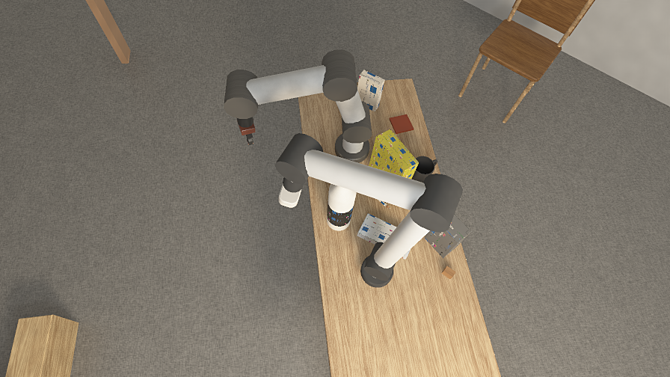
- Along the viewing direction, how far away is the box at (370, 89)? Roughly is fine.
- Roughly 1.6 m.
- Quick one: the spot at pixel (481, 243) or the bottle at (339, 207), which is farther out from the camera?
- The spot at pixel (481, 243).
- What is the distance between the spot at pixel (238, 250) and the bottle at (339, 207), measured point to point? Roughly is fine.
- Roughly 1.3 m.
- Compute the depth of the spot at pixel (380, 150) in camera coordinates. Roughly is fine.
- Roughly 1.4 m.
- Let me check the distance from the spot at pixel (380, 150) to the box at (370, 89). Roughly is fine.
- Roughly 0.3 m.
